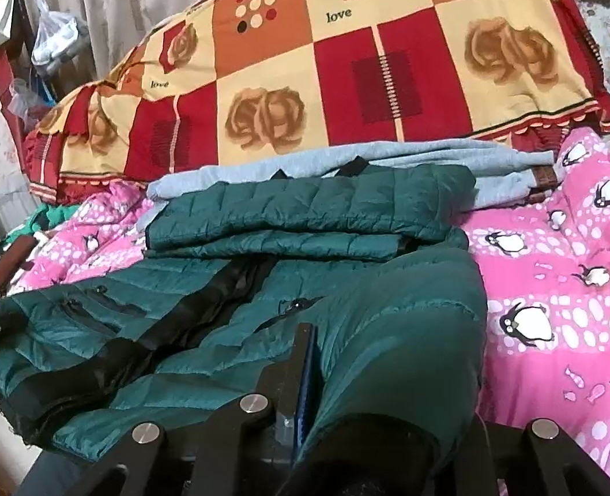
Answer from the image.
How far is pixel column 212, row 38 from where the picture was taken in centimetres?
75.6
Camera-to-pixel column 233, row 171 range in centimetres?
71.9
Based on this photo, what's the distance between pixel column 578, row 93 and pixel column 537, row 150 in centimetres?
12.7
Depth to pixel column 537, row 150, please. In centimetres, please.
47.1
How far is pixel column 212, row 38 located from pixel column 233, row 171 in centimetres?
37.2
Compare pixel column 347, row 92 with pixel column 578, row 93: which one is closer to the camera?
pixel column 578, row 93
